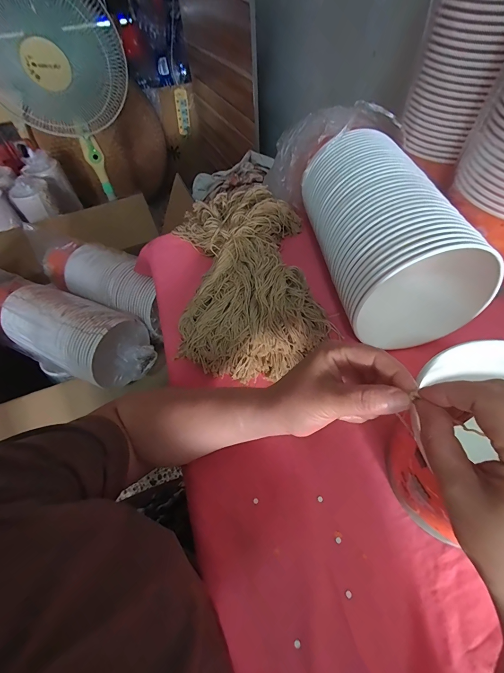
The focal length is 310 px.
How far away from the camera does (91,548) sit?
206 millimetres

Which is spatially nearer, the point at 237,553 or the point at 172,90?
the point at 237,553

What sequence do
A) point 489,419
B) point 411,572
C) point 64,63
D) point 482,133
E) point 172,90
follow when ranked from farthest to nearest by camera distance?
point 172,90
point 64,63
point 482,133
point 411,572
point 489,419

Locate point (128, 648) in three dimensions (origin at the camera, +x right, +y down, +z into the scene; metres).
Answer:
(-0.077, 0.195, 0.192)

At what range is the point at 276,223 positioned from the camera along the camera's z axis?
0.515 meters

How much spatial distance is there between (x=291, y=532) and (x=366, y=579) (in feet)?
0.246

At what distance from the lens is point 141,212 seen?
1.018 metres

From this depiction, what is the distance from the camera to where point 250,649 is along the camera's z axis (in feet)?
0.857

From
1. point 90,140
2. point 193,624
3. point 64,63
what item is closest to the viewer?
point 193,624

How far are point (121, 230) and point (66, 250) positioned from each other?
8.23 inches

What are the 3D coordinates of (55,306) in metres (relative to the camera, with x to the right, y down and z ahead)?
(-0.450, -0.068, 0.698)

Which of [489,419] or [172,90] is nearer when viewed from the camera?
[489,419]

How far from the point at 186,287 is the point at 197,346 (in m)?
0.139

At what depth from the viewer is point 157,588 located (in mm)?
226

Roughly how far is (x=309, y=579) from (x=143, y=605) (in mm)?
154

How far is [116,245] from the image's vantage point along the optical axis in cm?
100.9

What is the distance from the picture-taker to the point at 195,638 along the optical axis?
231 mm

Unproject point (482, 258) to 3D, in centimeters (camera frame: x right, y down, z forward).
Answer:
(28.1, -9.5, 37.3)

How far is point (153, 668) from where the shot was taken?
196 millimetres

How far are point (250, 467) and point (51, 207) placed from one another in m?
1.733

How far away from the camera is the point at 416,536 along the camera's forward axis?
0.296 meters

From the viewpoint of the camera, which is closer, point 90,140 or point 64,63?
point 64,63

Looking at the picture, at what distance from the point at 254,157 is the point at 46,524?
3.812 feet
